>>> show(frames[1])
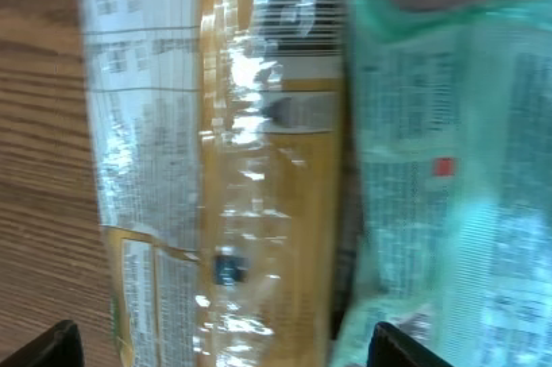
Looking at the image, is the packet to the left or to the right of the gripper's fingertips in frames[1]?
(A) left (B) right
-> (B) right
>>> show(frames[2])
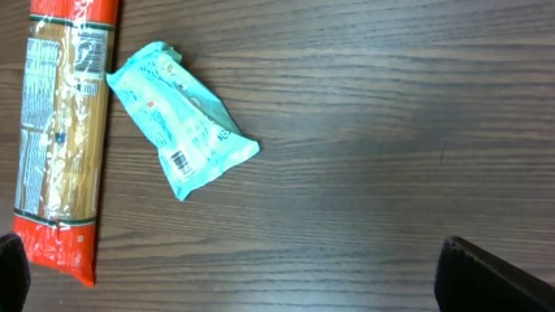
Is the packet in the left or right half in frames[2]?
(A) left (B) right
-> (A) left
